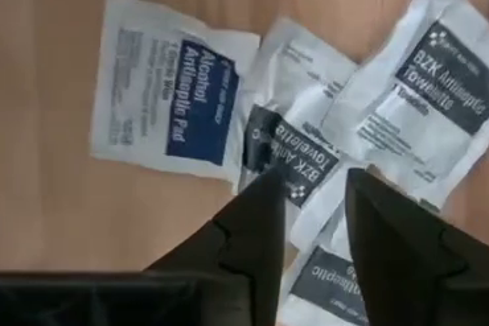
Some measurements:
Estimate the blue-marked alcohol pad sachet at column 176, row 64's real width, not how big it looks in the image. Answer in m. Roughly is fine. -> About 0.04 metres.
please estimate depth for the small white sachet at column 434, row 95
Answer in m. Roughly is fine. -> About 0.13 metres.
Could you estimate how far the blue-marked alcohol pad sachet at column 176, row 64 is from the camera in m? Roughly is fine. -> About 0.13 metres.
